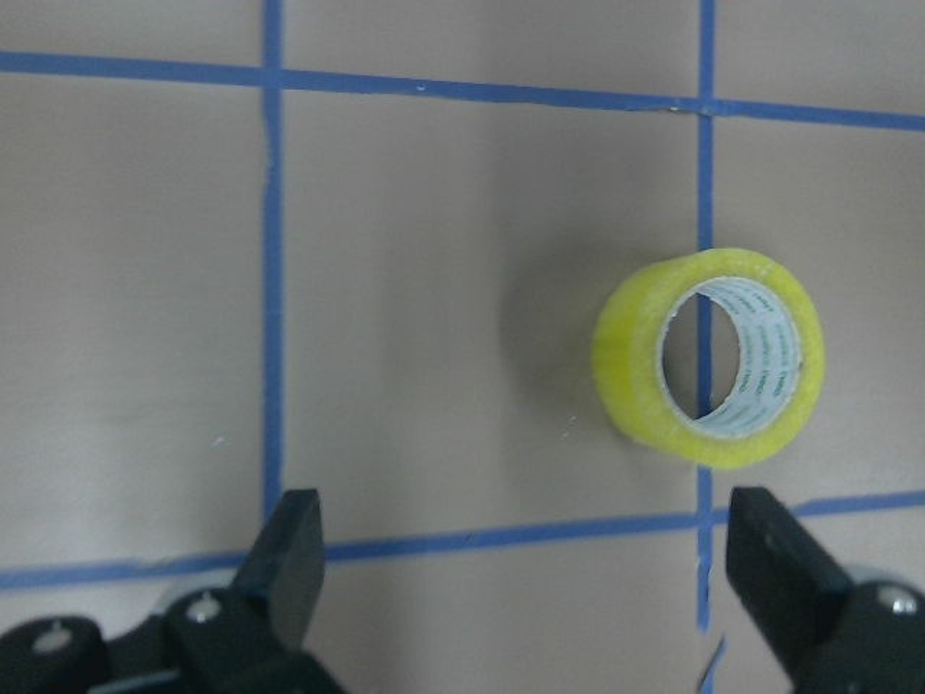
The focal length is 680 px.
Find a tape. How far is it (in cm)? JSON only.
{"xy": [769, 404], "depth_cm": 36.2}
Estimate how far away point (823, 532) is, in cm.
41.4
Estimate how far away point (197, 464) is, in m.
0.333
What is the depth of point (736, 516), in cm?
13.9
